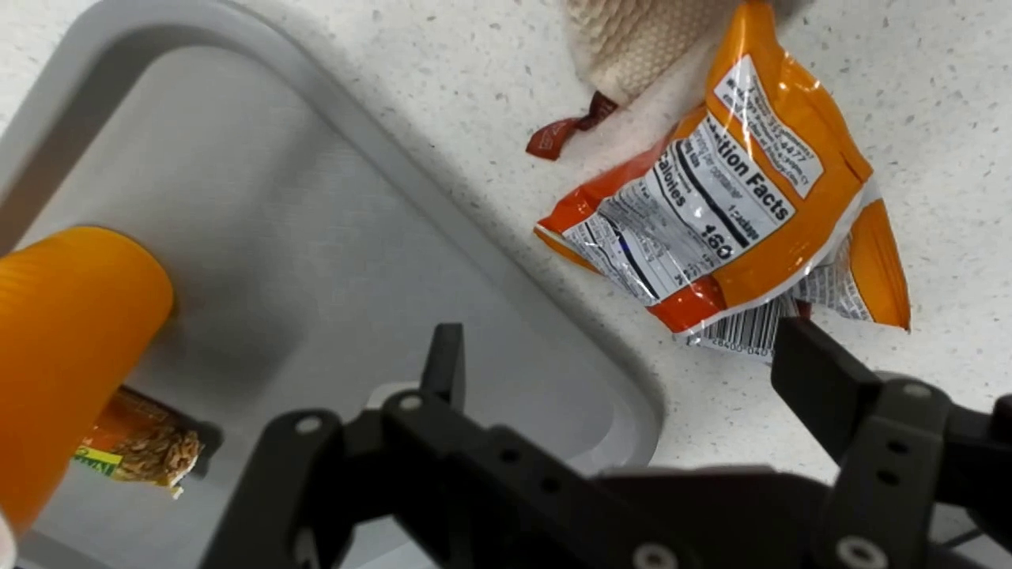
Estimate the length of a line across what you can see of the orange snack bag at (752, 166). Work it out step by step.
True span ~ 8.8 cm
Endpoints: (633, 295), (824, 89)
Span in pixels = sqrt((824 - 633)**2 + (295 - 89)**2) = 281 px
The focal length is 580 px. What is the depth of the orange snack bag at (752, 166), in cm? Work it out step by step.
Depth = focal length * true span / span in pixels = 580 * 8.8 / 281 = 18.2 cm
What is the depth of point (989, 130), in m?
0.207
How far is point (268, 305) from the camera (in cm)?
27.0
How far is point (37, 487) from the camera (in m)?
0.187
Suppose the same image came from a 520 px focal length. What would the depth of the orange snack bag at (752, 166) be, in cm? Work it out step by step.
Depth = focal length * true span / span in pixels = 520 * 8.8 / 281 = 16.3 cm
